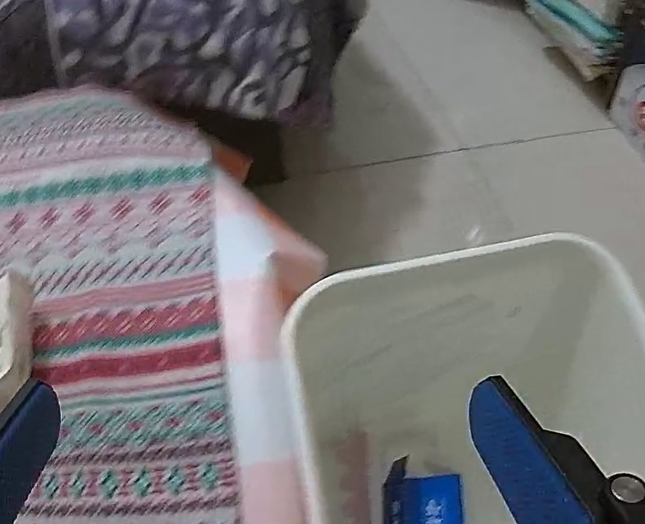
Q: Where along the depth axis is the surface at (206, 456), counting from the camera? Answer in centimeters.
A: 23.7 cm.
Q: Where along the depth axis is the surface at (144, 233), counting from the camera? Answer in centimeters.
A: 32.6 cm.
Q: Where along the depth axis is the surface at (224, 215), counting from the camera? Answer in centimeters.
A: 33.4 cm.
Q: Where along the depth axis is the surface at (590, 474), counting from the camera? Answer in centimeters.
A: 7.6 cm.
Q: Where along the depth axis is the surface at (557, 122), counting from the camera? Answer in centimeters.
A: 78.0 cm.
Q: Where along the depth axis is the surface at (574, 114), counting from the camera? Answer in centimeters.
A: 79.4 cm.
